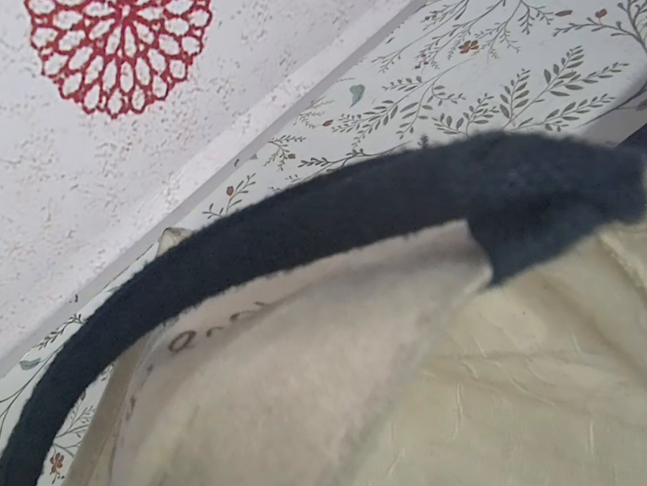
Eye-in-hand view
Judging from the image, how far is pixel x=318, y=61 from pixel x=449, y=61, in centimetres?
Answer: Around 11.7 cm.
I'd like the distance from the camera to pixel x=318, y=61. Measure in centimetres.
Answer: Around 56.1 cm.
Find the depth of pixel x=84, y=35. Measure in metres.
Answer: Around 0.396 m.
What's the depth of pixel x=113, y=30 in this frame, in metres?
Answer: Around 0.411 m.
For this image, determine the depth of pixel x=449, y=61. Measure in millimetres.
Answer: Around 519 mm.
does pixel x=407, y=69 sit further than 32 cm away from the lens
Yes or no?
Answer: Yes.
